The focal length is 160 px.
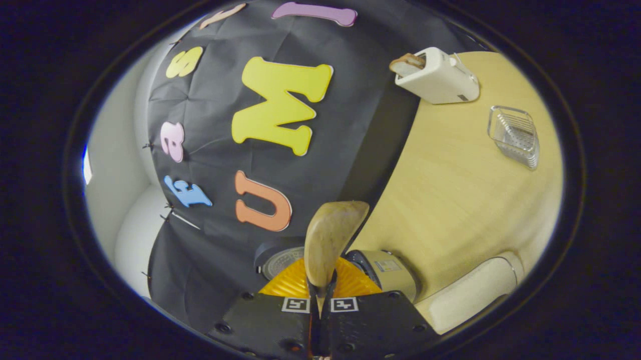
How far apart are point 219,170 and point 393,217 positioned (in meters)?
0.743

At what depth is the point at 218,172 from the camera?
2.068 ft

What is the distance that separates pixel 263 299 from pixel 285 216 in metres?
0.693

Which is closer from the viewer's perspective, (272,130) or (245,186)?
(272,130)

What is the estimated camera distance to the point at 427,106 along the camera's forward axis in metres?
0.414

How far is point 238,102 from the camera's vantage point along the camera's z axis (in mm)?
440

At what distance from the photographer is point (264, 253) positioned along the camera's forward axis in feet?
1.114

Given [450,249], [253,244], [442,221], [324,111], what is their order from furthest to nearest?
[253,244] → [324,111] → [442,221] → [450,249]

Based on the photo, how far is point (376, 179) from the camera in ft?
2.027

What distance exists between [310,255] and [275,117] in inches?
20.89

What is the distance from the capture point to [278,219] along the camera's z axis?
76.2 cm

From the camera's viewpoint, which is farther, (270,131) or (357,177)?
(357,177)

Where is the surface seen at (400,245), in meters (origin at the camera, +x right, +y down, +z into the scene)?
(0.267, 0.187, 0.467)

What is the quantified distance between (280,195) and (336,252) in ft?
2.001

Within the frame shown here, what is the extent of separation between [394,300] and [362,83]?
57.7 centimetres

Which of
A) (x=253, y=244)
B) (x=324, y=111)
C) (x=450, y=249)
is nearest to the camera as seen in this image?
(x=450, y=249)

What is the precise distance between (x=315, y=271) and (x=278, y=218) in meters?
0.694

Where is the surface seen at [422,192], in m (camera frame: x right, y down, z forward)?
(0.316, -0.008, 0.432)

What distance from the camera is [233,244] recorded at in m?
0.892

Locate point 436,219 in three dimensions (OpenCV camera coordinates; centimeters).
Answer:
(31.6, 7.3, 35.6)

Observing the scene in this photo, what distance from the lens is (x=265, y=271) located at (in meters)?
0.365

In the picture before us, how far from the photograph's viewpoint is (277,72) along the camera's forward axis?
1.223ft

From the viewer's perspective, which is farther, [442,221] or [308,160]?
[308,160]
